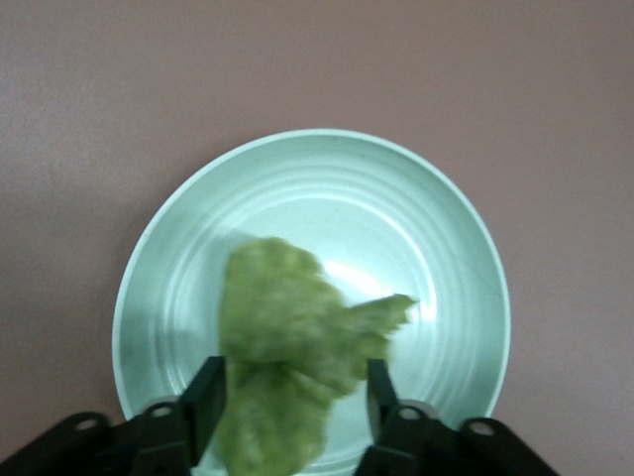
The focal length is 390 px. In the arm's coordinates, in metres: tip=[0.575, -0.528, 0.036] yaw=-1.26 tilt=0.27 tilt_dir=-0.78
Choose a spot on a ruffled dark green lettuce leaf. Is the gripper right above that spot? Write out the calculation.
Ruffled dark green lettuce leaf: pixel (286, 363)
Going straight down, the gripper lands at: (288, 373)
Offset right in the picture ≈ 0.000 m
Offset up in the picture ≈ 0.005 m
Picture right, in the arm's axes = (cos(yaw), sin(yaw)) = (cos(-1.26), sin(-1.26)) = (0.306, -0.952)
Picture up, in the arm's axes = (-sin(yaw), cos(yaw)) = (0.952, 0.306)
Move = offset right · picture right + offset up · picture up = 0.000 · (0.306, -0.952) + 0.005 · (0.952, 0.306) = (0.005, 0.002) m
New position = tip + move = (0.575, -0.528) + (0.005, 0.002) = (0.580, -0.526) m
Length of the move = √(0.005² + 0.002²) = 0.005 m
Lined up (within 0.02 m)? 0.005 < 0.02, so yes
